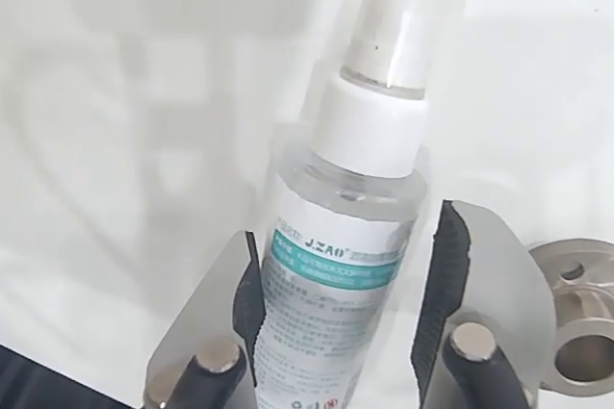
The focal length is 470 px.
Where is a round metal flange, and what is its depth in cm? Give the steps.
Pixel: (612, 312)
Edges: (595, 241), (610, 391)
Span in pixels = √((610 - 595)² + (391 - 241)²) = 151 px
True span ≈ 4.5 cm
Depth = focal length × true span / span in pixels = 470 × 4.5 / 151 = 14.0 cm
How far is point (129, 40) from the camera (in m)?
0.138
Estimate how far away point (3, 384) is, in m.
0.674
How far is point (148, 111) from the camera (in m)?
0.147
